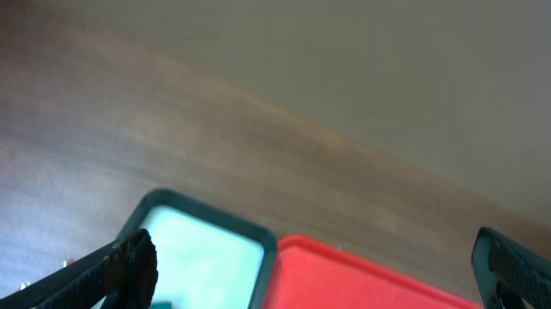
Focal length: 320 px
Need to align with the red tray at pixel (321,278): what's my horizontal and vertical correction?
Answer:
Right by 10 mm and down by 327 mm
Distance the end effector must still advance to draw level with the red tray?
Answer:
Around 257 mm
